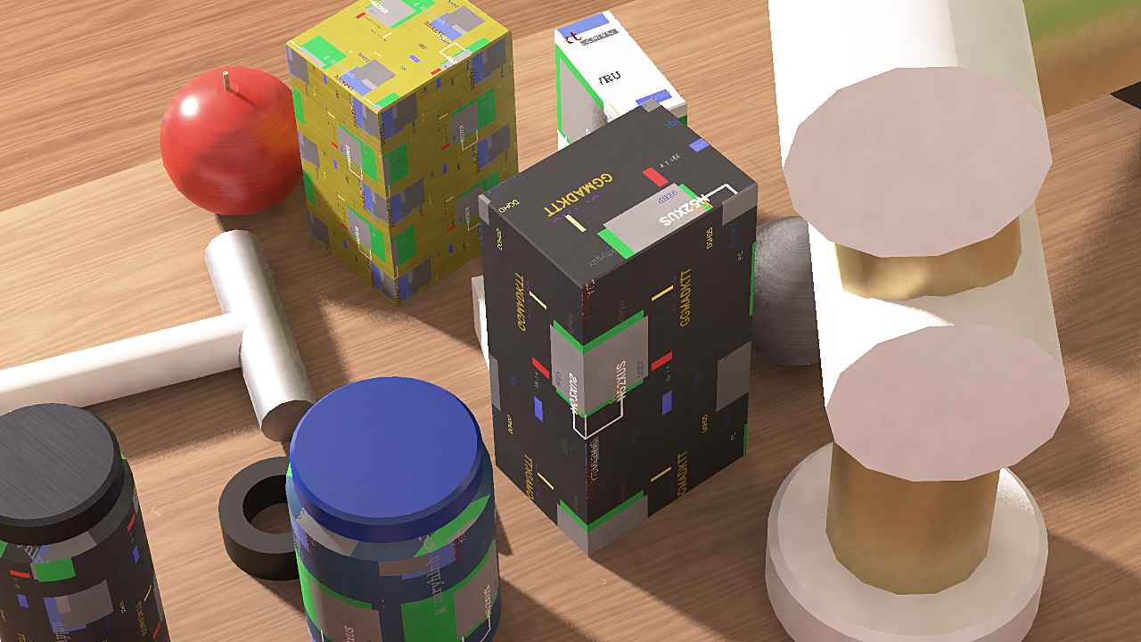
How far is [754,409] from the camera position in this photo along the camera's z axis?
3.803 ft

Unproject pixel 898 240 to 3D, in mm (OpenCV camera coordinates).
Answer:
(110, -27, 876)

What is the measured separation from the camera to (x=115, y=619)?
98.4 cm

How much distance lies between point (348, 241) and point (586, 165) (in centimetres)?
21.1

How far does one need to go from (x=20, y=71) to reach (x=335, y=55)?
4.607 feet

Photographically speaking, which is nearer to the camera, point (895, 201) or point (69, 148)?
point (895, 201)

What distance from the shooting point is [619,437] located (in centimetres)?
106.4

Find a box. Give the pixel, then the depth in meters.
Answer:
[403,135], 1.135 meters

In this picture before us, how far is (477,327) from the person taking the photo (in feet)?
3.891

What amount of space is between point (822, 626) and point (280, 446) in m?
0.261

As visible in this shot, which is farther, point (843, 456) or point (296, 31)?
point (296, 31)

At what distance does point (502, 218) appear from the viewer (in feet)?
3.314

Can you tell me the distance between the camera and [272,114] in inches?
47.58

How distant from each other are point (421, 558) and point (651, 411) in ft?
0.419

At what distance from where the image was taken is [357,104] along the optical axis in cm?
112.4

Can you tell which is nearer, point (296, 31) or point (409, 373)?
point (409, 373)

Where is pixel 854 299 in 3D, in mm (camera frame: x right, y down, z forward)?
(102, -8, 938)

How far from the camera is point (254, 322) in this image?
3.823 feet
